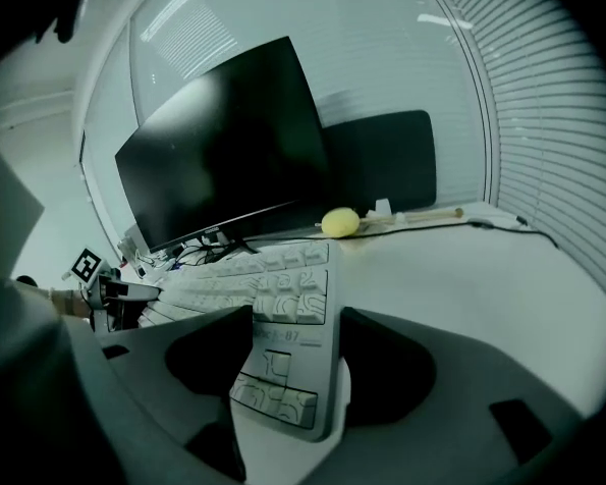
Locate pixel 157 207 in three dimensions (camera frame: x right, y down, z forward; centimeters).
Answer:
(-40.3, -9.3, 32.2)

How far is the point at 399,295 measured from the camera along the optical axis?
19.2 centimetres

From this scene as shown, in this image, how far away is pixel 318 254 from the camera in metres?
0.11

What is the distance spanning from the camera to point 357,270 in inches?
10.32

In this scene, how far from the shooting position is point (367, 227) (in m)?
0.36

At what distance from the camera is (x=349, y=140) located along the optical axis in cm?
30.3

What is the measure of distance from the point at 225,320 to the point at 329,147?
37.6 cm

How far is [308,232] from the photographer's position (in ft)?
1.41

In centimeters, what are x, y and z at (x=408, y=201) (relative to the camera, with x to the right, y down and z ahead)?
(27.5, -10.4, 34.8)

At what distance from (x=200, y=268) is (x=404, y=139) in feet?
1.48

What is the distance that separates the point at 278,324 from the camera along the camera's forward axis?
0.09 m

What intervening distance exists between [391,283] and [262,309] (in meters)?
0.20

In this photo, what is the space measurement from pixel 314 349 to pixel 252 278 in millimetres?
66

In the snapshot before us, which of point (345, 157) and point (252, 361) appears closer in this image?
point (252, 361)

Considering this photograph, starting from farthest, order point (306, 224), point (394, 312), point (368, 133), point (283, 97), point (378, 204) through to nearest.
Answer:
point (306, 224)
point (378, 204)
point (368, 133)
point (283, 97)
point (394, 312)

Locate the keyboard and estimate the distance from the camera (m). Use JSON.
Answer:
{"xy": [282, 362], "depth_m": 0.076}

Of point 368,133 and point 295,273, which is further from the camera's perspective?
point 368,133

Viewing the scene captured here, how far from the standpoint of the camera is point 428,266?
214 mm
